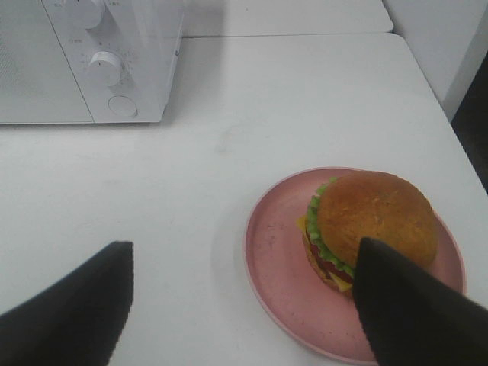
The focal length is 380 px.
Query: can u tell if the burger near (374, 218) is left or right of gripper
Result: right
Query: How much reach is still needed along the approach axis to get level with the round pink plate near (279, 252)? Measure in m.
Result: 0.24
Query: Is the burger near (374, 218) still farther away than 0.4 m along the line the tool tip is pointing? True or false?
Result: False.
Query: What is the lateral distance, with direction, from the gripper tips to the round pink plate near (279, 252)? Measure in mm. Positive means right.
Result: +43
